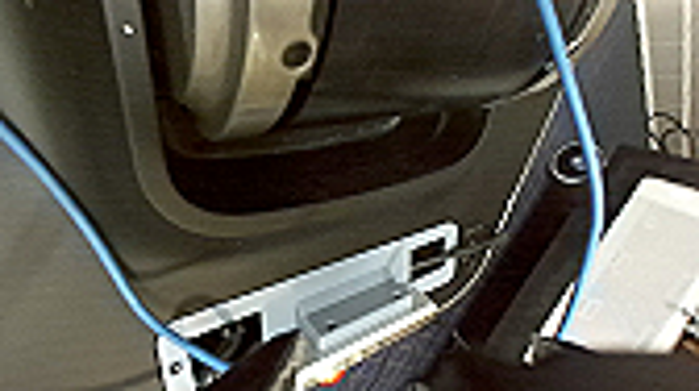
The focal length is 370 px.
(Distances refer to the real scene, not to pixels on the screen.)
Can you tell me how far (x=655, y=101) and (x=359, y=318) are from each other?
5.259ft

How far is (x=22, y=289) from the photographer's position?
5.50 inches

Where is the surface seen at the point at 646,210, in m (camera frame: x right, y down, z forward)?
(0.677, 0.008, 0.831)

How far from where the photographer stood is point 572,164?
1018 millimetres

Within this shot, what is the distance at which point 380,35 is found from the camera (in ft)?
0.34

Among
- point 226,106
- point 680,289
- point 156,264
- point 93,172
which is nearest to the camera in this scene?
point 226,106

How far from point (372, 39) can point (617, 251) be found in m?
0.95

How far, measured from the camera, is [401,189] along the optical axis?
0.21m

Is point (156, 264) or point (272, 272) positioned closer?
point (156, 264)

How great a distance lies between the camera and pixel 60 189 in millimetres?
134

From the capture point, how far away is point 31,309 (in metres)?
0.14

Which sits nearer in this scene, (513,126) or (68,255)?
(68,255)

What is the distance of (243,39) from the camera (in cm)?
8.6

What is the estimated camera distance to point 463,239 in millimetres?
300

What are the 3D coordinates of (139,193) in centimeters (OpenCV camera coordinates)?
(-8.1, -0.5, 14.7)

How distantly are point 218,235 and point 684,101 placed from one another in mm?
1658

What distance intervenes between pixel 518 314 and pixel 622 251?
26.4 cm

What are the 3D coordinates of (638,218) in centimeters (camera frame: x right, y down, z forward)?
(65.9, 2.7, 83.2)

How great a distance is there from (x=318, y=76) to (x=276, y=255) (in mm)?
118

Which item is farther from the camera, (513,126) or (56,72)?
(513,126)

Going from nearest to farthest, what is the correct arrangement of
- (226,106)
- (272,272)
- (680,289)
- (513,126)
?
1. (226,106)
2. (272,272)
3. (513,126)
4. (680,289)

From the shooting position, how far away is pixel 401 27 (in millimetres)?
104

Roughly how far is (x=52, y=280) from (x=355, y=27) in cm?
14.7
